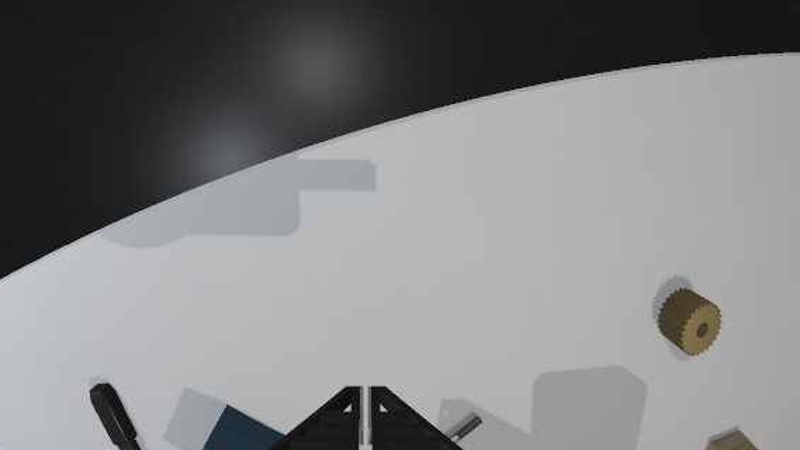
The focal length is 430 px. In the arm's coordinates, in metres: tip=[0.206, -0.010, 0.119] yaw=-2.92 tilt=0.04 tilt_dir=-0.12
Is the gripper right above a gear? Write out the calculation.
Gear: pixel (686, 319)
Going straight down, the gripper lands at: (372, 291)
Offset right in the image ≈ 0.152 m
Offset up in the image ≈ -0.006 m
Image right, in the arm's axes = (cos(yaw), sin(yaw)) = (cos(-2.92), sin(-2.92)) = (-0.976, -0.220)
Image up, in the arm's axes = (-sin(yaw), cos(yaw)) = (0.220, -0.976)
Move = offset right × image right + offset up × image up = 0.152 × (-0.976, -0.220) + (-0.006) × (0.220, -0.976) = (-0.150, -0.028) m
Target = tip + move = (0.206, -0.010) + (-0.150, -0.028) = (0.056, -0.038) m
Distance to move = √((-0.150)² + (-0.028)²) = 0.153 m
Lined up (within 0.02 m)? 0.153 ≥ 0.02, so no
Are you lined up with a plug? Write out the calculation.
Plug: pixel (115, 422)
Going straight down, the gripper lands at: (372, 291)
Offset right in the image ≈ -0.146 m
Offset up in the image ≈ -0.080 m
Image right, in the arm's axes = (cos(yaw), sin(yaw)) = (cos(-2.92), sin(-2.92)) = (-0.976, -0.220)
Image up, in the arm's axes = (-sin(yaw), cos(yaw)) = (0.220, -0.976)
Move = offset right × image right + offset up × image up = -0.146 × (-0.976, -0.220) + (-0.080) × (0.220, -0.976) = (0.125, 0.110) m
Target = tip + move = (0.206, -0.010) + (0.125, 0.110) = (0.331, 0.100) m
Distance to move = √(0.125² + 0.110²) = 0.167 m
Lined up (within 0.02 m)? 0.167 ≥ 0.02, so no
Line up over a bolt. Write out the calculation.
Bolt: pixel (466, 429)
Going straight down, the gripper lands at: (372, 291)
Offset right in the image ≈ 0.049 m
Offset up in the image ≈ -0.073 m
Image right, in the arm's axes = (cos(yaw), sin(yaw)) = (cos(-2.92), sin(-2.92)) = (-0.976, -0.220)
Image up, in the arm's axes = (-sin(yaw), cos(yaw)) = (0.220, -0.976)
Move = offset right × image right + offset up × image up = 0.049 × (-0.976, -0.220) + (-0.073) × (0.220, -0.976) = (-0.064, 0.060) m
Target = tip + move = (0.206, -0.010) + (-0.064, 0.060) = (0.142, 0.050) m
Distance to move = √((-0.064)² + 0.060²) = 0.088 m
Lined up before moving (within 0.02 m)? 0.088 ≥ 0.02, so no
